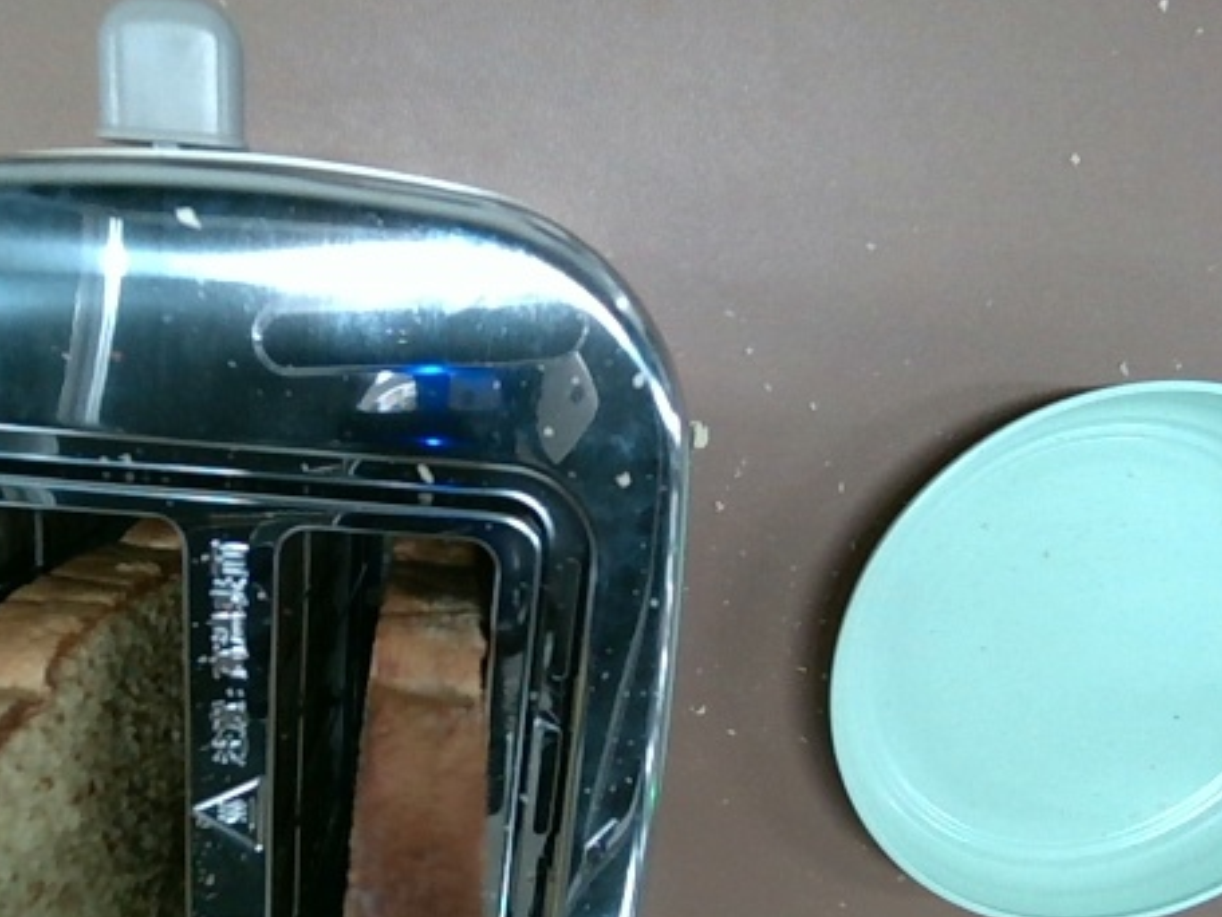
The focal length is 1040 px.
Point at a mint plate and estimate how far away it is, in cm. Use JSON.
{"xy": [1094, 647], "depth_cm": 36.7}
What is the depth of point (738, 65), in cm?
31.6
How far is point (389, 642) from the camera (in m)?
0.166
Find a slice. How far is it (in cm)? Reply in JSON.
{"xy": [422, 744], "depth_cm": 15.0}
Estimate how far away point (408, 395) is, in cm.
16.1
